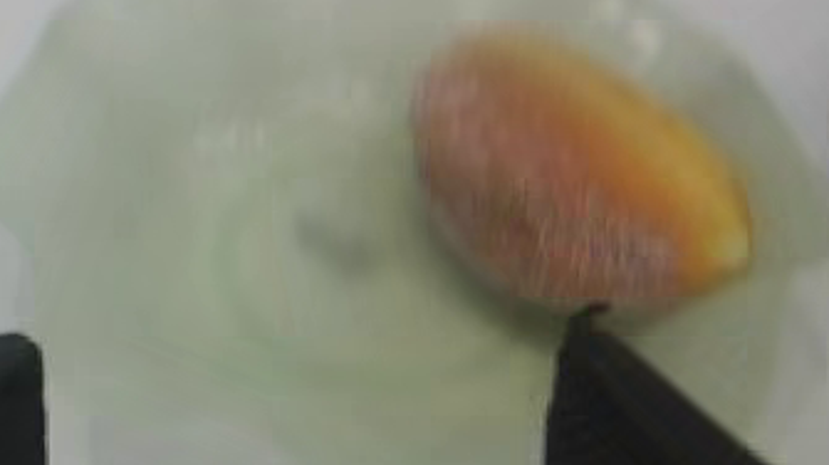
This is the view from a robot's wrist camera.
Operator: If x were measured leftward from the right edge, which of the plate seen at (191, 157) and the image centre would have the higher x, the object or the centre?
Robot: The object
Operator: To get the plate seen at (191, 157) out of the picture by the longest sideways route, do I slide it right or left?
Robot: Right
